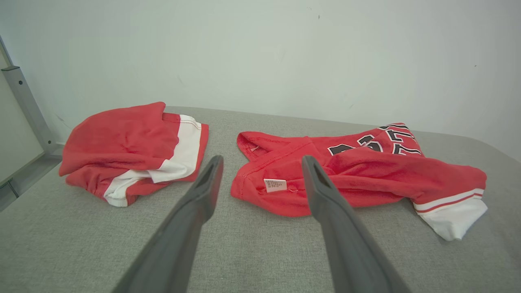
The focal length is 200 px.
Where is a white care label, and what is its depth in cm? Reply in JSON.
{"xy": [275, 184], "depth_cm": 23.7}
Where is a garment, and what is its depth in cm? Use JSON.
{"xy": [134, 147], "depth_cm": 24.8}
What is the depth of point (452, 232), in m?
0.222
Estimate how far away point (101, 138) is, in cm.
24.2
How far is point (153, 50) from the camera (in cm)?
57.2
